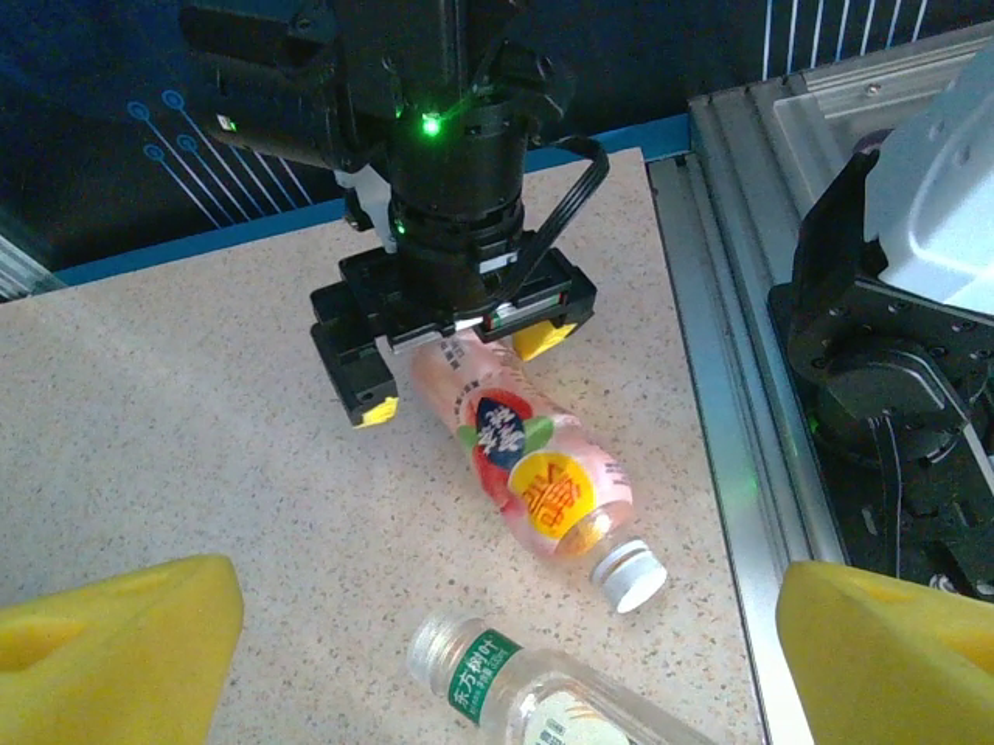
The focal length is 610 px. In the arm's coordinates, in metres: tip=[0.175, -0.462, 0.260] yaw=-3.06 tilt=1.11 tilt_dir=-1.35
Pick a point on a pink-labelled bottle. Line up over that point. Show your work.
Pink-labelled bottle: pixel (536, 466)
Spot straight below the gripper: (634, 719)
Gap right in the image ~ -0.035 m
Gap up in the image ~ 0.111 m
Image right, in the arm's axes = (cos(yaw), sin(yaw)) = (cos(-3.06), sin(-3.06)) = (-0.997, -0.082)
Image up, in the arm's axes = (-sin(yaw), cos(yaw)) = (0.082, -0.997)
Move = gap right * image right + gap up * image up = -0.035 * (-0.997, -0.082) + 0.111 * (0.082, -0.997) = (0.044, -0.108) m
Target = tip + move = (0.175, -0.462) + (0.044, -0.108) = (0.219, -0.570) m
Distance to move = sqrt(0.044**2 + (-0.108)**2) = 0.117 m
Already lined up (within 0.02 m)? 0.117 >= 0.02, so no
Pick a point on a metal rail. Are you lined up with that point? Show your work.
Metal rail: pixel (746, 404)
Spot straight below the gripper: (634, 719)
Gap right in the image ~ 0.079 m
Gap up in the image ~ 0.171 m
Image right, in the arm's axes = (cos(yaw), sin(yaw)) = (cos(-3.06), sin(-3.06)) = (-0.997, -0.082)
Image up, in the arm's axes = (-sin(yaw), cos(yaw)) = (0.082, -0.997)
Move = gap right * image right + gap up * image up = 0.079 * (-0.997, -0.082) + 0.171 * (0.082, -0.997) = (-0.065, -0.177) m
Target = tip + move = (0.175, -0.462) + (-0.065, -0.177) = (0.110, -0.639) m
Distance to move = sqrt((-0.065)**2 + (-0.177)**2) = 0.189 m
Lined up (within 0.02 m)? 0.189 >= 0.02, so no
